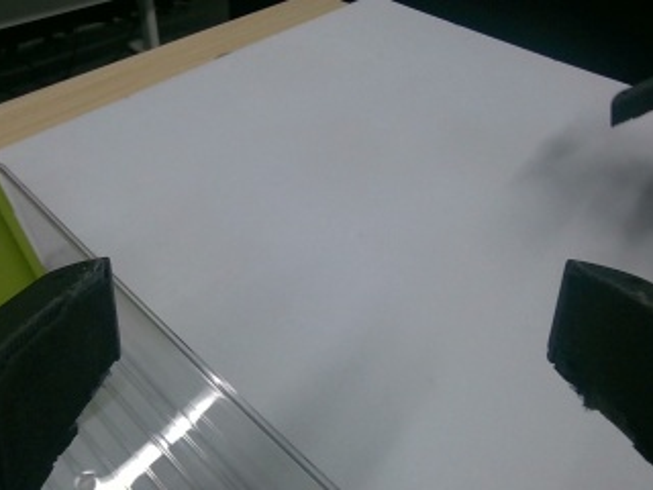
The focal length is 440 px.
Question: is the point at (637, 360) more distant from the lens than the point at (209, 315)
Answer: no

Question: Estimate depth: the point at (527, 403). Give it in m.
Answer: approx. 0.235 metres

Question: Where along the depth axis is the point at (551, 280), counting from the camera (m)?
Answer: approx. 0.296 metres

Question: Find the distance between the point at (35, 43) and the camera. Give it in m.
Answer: approx. 1.714 metres

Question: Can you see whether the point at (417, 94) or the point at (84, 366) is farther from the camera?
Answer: the point at (417, 94)

